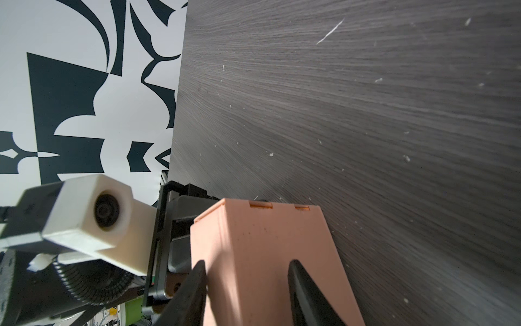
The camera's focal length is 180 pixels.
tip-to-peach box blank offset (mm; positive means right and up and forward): 1, 10, 10
